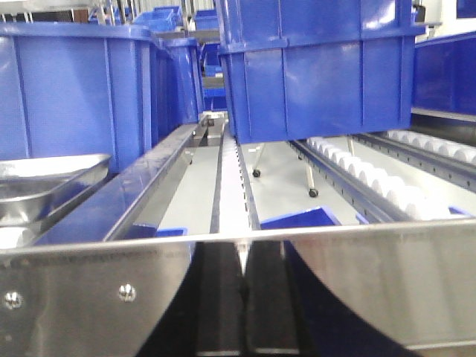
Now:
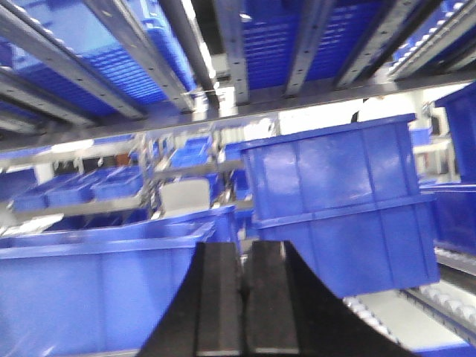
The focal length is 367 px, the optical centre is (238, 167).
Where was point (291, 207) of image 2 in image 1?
[263, 29]
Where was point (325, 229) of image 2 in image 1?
[299, 59]
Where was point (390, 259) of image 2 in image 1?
[363, 99]
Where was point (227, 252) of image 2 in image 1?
on the gripper
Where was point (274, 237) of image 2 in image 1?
[240, 64]
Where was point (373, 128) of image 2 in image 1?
out of view
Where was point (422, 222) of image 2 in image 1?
[405, 61]
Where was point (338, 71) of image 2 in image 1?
out of view
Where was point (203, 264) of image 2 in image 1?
on the gripper
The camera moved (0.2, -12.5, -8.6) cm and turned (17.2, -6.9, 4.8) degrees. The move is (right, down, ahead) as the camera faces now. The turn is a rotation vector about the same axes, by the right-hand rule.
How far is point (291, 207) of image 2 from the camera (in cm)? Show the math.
Same point in image 1: (263, 29)
Lens distortion: small
Without the rotation = (263, 29) rotated by (-17.2, 6.9, -4.8) degrees = (299, 141)
Shift in y = 141 − 207 = -66 px
Pixels from centre = 141 − 167 = -26 px
Depth = (focal length × move down − pixels from centre × move ahead) / shift = (367 × (-12.5) − (-26) × (-8.6)) / (-66) = (-4587.5 − 223.6) / (-66) = -4811.1 / (-66) = 72.9 cm
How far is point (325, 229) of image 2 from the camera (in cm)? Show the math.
Same point in image 1: (299, 59)
Lens distortion: small
Without the rotation = (299, 59) rotated by (-17.2, 6.9, -4.8) degrees = (337, 164)
Shift in y = 164 − 229 = -65 px
Pixels from centre = 164 − 167 = -3 px
Depth = (focal length × move down − pixels from centre × move ahead) / shift = (367 × (-12.5) − (-3) × (-8.6)) / (-65) = (-4587.5 − 25.8) / (-65) = -4613.3 / (-65) = 71.0 cm
